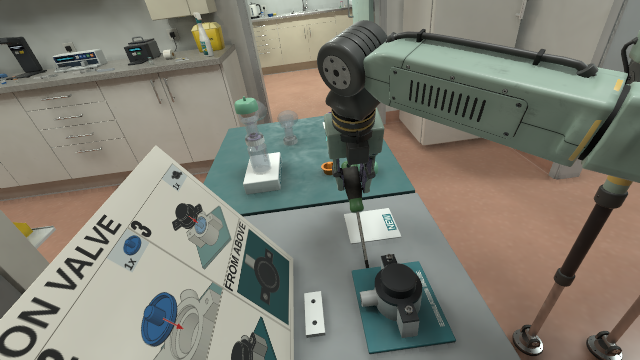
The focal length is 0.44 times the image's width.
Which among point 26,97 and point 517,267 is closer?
point 517,267

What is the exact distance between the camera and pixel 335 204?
0.68m

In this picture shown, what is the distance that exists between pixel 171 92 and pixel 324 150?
1679 millimetres

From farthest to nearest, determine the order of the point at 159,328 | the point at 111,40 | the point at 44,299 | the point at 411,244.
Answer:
the point at 111,40, the point at 411,244, the point at 159,328, the point at 44,299

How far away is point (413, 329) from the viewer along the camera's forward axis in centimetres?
39.4

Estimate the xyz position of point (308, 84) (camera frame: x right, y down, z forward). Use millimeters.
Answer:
(-179, -1484, 4535)

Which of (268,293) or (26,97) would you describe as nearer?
(268,293)

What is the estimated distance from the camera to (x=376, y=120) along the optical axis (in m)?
0.43

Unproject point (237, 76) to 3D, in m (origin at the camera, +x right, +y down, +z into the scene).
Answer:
(-0.682, -0.856, 2.413)

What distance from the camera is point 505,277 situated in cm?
136.6

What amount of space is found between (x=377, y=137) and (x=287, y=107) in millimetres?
3452

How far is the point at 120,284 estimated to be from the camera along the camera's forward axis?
0.864ft

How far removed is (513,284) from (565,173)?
1.05m

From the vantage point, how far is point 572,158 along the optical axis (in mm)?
235

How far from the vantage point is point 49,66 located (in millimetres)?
2450

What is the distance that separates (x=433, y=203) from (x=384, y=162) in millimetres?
1203

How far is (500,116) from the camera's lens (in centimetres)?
25.5

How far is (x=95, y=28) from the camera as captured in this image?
233.0cm

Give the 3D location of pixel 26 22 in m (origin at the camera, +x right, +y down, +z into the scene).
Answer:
(-2.286, -1.227, 2.273)

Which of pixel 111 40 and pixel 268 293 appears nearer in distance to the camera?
pixel 268 293

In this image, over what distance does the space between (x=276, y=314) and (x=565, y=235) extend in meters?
1.75

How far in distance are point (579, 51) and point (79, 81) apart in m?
3.09

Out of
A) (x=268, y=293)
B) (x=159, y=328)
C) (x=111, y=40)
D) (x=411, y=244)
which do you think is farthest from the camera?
(x=111, y=40)
